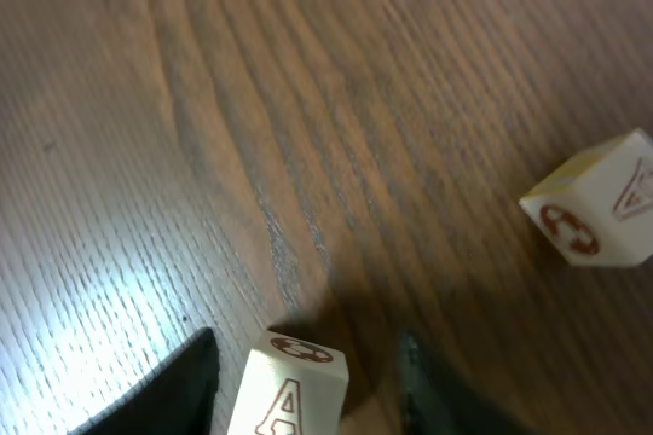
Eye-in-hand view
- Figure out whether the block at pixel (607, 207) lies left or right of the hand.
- right
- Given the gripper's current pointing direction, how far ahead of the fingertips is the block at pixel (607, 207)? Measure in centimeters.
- about 3.5 centimeters
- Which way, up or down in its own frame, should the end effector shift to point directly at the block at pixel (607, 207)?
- up
